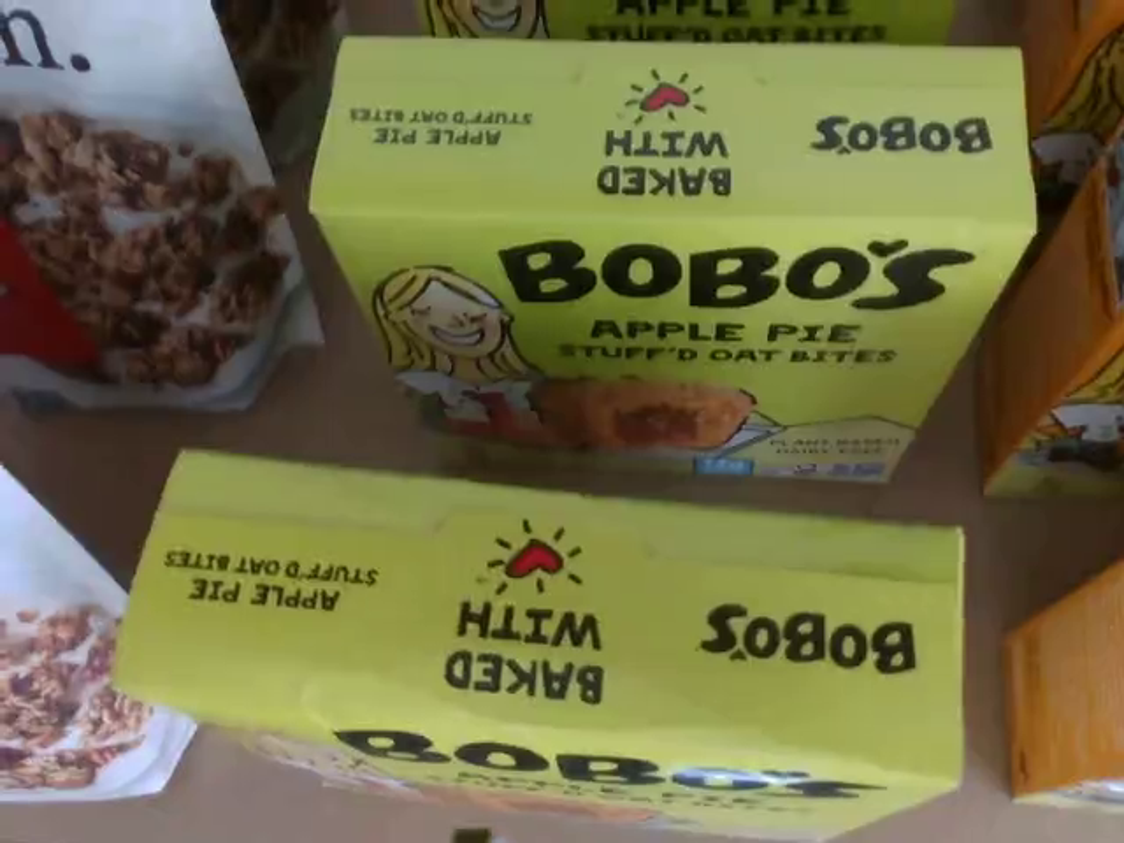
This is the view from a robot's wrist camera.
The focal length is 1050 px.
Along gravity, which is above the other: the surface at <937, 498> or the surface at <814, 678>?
The surface at <814, 678>
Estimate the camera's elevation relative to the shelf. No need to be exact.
35 cm
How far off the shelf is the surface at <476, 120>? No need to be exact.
15 cm
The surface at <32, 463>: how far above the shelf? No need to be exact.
0 cm
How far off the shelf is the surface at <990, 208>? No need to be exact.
15 cm
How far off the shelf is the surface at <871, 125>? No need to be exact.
15 cm
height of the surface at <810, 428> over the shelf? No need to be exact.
5 cm
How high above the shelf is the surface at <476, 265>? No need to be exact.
13 cm
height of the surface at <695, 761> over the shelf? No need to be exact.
15 cm
